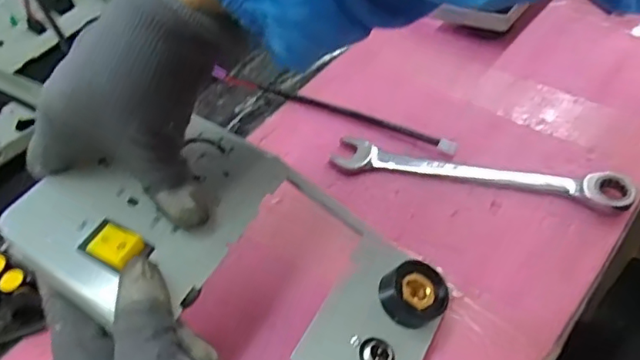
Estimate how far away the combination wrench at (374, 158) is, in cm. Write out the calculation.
Opposite edges: (335, 154), (637, 195)
Actual size parallel to the image plane ≈ 23.3 cm
Size in pixels = √((637 − 335)² + (195 − 154)²) = 305 px
Focal length ≈ 560 px
Distance from the camera = focal length × actual size / size in pixels = 560 × 23.3 / 305 = 42.8 cm
